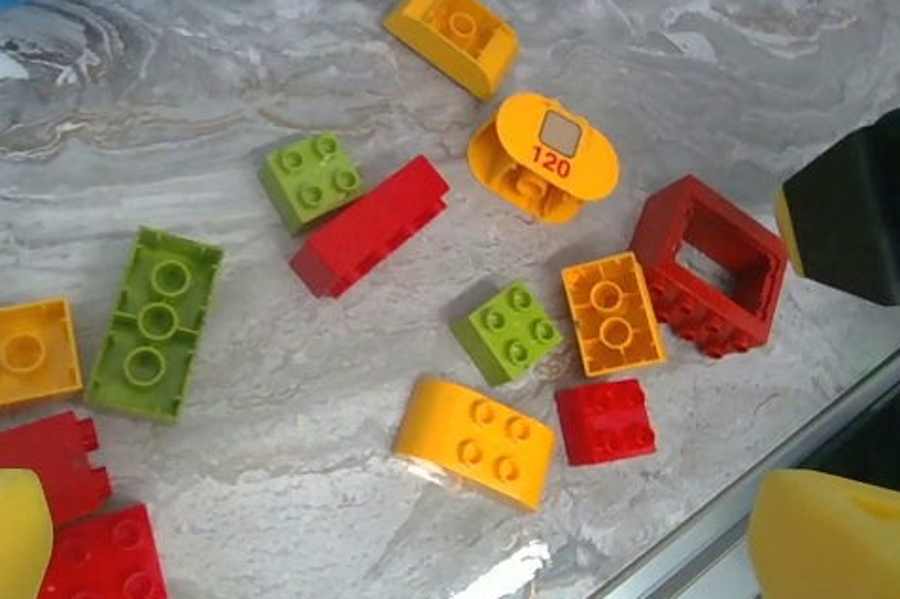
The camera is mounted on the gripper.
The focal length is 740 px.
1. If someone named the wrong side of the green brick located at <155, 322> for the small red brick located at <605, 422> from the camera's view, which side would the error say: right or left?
Left
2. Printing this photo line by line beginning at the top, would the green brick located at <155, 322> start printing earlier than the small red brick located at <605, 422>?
Yes
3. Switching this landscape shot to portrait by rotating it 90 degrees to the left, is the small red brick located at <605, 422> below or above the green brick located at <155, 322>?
Above
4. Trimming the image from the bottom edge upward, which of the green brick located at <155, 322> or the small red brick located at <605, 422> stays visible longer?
The green brick
